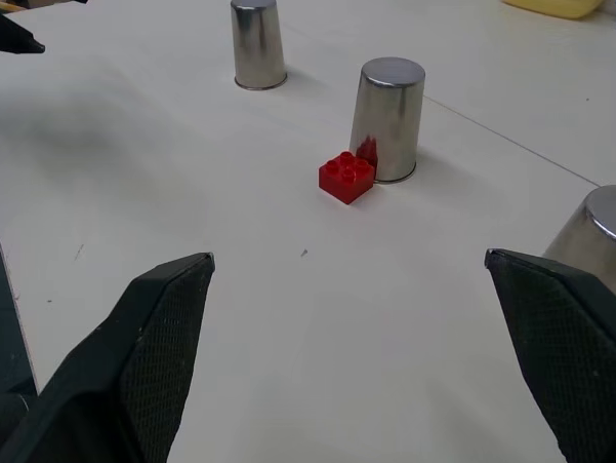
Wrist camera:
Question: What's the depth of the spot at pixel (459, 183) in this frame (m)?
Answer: Depth: 0.304 m.

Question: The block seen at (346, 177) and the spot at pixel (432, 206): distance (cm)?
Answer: Around 6.5 cm.

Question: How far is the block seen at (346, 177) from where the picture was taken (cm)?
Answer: Roughly 28.1 cm from the viewpoint.

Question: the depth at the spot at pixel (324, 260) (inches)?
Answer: Looks like 10.0 in.

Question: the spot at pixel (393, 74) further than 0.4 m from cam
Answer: no

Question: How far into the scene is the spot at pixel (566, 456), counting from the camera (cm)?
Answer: That's 7.1 cm.

